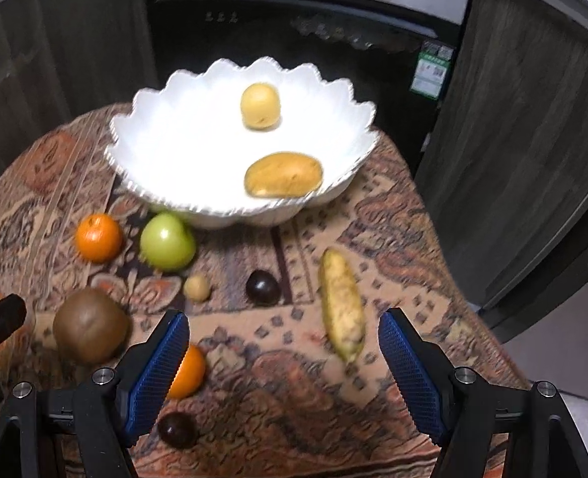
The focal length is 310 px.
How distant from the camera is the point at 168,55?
542 millimetres

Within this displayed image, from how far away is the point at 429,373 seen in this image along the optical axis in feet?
0.249

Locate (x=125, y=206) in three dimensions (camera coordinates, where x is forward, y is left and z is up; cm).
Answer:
(29.9, 18.2, 3.4)

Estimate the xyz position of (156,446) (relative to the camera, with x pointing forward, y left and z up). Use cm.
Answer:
(16.5, 9.3, -14.6)

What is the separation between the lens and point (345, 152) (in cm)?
31.2

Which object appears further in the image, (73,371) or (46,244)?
(46,244)

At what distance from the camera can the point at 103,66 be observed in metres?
0.493

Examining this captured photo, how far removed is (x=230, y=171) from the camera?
1.077ft

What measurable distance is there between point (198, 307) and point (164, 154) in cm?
18.8

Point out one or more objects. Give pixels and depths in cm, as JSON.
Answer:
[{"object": "mango", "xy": [282, 174], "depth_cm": 28.1}, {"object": "small pale fruit", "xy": [197, 288], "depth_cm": 23.2}, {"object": "banana", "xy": [341, 302], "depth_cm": 22.2}, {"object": "round yellow fruit", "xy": [260, 105], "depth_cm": 34.6}, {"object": "built-in appliance", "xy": [303, 28], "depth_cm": 40.5}, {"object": "white scalloped bowl", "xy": [157, 145], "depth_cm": 32.3}]

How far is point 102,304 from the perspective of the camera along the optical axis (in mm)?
188

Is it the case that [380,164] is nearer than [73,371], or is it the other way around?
[73,371]

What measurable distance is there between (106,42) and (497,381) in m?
0.829

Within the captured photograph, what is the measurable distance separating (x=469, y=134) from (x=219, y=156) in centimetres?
37.8

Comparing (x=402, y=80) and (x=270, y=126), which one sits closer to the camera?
(x=270, y=126)

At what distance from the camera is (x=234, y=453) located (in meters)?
0.167

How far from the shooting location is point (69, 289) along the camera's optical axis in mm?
232

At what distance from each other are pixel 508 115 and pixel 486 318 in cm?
54.6
